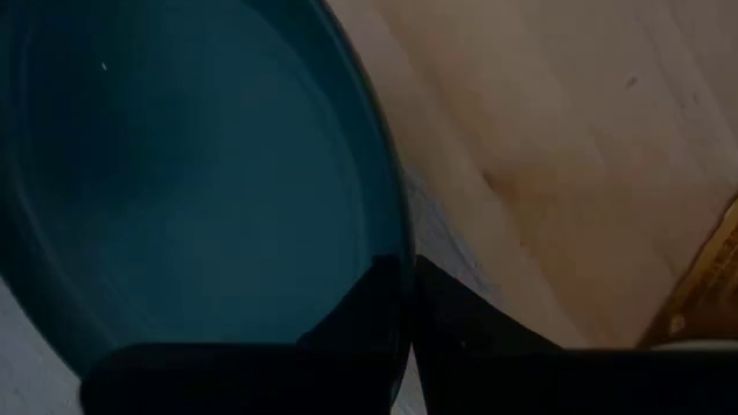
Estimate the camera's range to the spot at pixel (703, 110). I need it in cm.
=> It's about 15.5 cm away.
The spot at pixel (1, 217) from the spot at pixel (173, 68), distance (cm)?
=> About 11.1 cm, straight-line.
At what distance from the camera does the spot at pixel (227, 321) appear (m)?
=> Estimated at 0.142 m.
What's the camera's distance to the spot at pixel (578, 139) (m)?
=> About 0.159 m.
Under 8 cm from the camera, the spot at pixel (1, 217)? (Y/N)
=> N
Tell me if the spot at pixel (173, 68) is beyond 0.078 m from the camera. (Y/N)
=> Y
